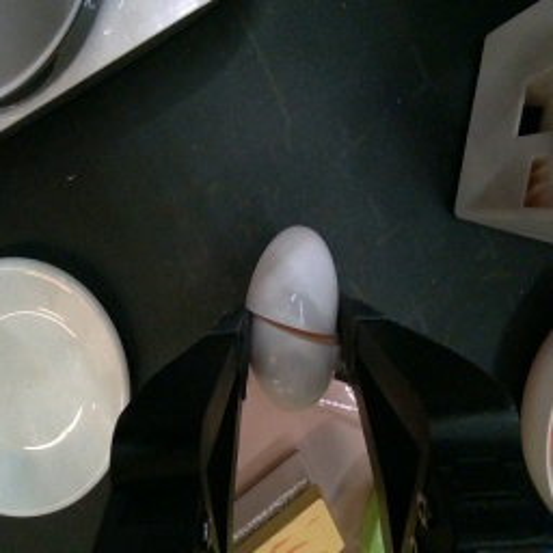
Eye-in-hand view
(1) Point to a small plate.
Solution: (48, 357)
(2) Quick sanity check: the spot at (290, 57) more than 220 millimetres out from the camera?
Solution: No.
